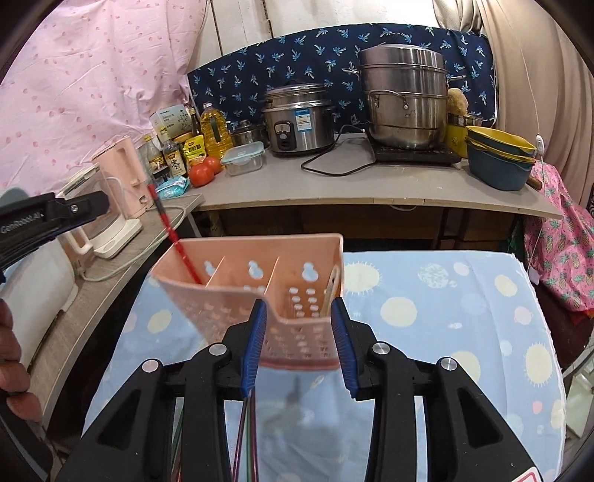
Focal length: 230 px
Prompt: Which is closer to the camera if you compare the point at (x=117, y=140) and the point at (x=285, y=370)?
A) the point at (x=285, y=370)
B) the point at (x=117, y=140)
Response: A) the point at (x=285, y=370)

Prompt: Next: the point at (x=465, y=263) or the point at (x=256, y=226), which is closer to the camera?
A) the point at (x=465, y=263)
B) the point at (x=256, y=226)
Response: A) the point at (x=465, y=263)

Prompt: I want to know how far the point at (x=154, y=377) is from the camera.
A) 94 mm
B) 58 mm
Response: B) 58 mm

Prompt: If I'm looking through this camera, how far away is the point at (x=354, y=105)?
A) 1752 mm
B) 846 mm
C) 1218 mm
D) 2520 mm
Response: B) 846 mm

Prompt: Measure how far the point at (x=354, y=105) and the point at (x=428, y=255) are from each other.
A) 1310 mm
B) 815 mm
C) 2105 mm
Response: B) 815 mm

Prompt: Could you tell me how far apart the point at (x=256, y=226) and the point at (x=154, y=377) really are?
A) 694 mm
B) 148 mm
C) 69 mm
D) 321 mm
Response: A) 694 mm

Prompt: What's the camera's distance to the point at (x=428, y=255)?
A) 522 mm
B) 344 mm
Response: B) 344 mm

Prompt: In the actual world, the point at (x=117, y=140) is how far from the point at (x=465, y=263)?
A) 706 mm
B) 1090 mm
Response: B) 1090 mm

